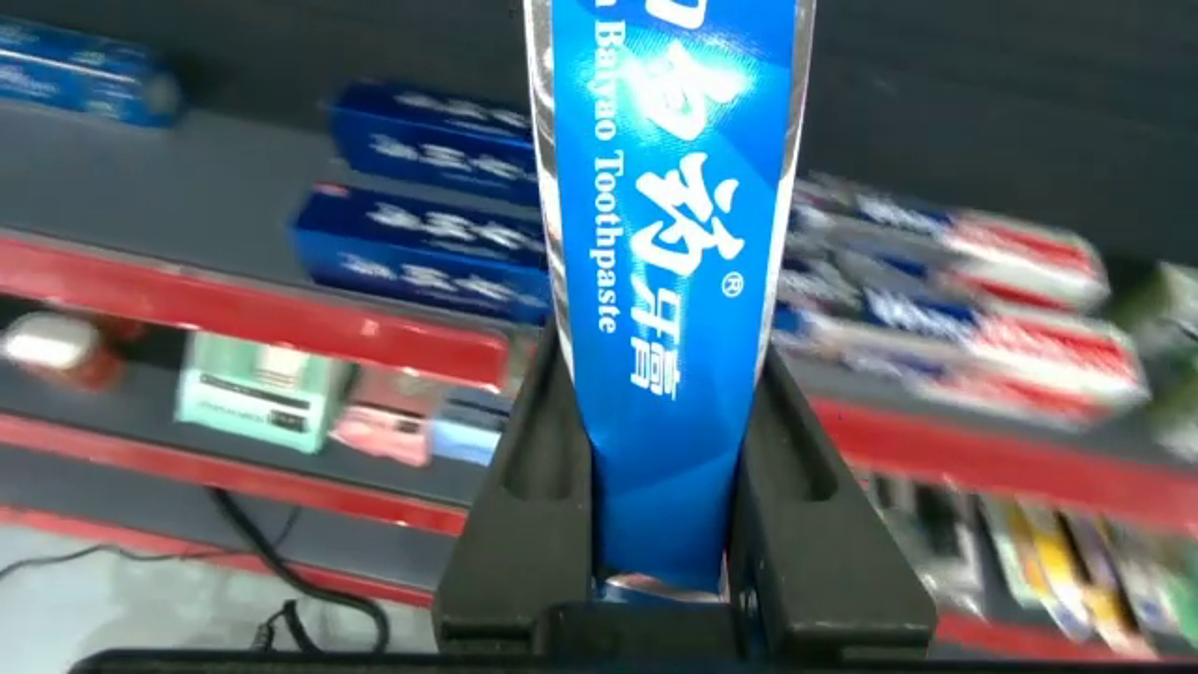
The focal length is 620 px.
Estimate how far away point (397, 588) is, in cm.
109.1
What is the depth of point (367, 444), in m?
0.76
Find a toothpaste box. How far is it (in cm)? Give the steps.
Pixel: (72, 72)
Endpoints: (81, 110), (96, 37)
Span in the image = sqrt((96 - 81)**2 + (110 - 37)**2) = 75 px
Actual span ~ 5.4 cm
Depth = focal length * actual span / span in the image = 620 * 5.4 / 75 = 44.6 cm
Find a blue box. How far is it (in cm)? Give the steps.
Pixel: (446, 141)
Endpoints: (430, 181), (447, 95)
Span in the image = sqrt((447 - 430)**2 + (181 - 95)**2) = 88 px
Actual span ~ 6.0 cm
Depth = focal length * actual span / span in the image = 620 * 6.0 / 88 = 42.3 cm
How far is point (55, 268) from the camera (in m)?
0.41
